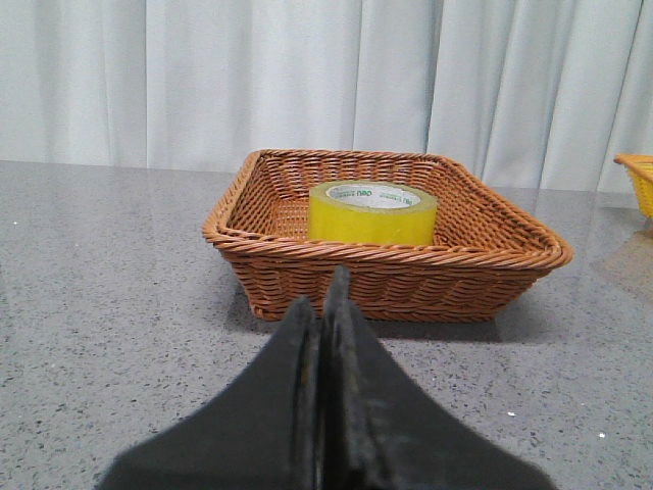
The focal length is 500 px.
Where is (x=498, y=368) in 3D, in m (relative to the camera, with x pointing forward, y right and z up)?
(0.309, 0.105, -0.089)

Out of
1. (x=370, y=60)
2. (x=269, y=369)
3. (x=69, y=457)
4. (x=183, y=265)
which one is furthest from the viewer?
(x=370, y=60)

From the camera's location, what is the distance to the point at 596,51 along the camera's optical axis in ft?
2.447

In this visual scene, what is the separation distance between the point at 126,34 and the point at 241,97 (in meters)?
0.179

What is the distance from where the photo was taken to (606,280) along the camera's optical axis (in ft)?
1.490

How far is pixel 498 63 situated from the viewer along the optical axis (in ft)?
2.470

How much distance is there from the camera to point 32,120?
2.491 ft

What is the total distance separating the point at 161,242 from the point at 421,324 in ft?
0.870

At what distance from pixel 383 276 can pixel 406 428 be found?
9.98 inches

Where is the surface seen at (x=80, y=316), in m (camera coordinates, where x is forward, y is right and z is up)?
(0.340, -0.167, -0.064)

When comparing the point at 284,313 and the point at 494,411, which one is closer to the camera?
the point at 494,411

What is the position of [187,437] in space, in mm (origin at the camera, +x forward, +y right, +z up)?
(62, -17, -26)

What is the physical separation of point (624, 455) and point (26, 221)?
1.800 feet

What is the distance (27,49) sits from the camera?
0.723 meters

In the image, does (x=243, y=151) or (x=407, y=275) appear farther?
(x=243, y=151)

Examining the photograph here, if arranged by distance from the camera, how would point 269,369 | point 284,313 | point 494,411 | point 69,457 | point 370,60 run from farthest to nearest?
point 370,60 > point 284,313 > point 494,411 > point 69,457 > point 269,369

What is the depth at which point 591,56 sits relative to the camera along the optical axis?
0.748 meters

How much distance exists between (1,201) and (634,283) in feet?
2.191

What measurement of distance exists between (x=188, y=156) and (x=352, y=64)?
28.8cm

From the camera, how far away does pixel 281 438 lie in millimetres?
62

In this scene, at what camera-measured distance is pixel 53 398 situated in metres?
0.260

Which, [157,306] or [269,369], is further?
[157,306]

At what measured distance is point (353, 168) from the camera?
0.617m
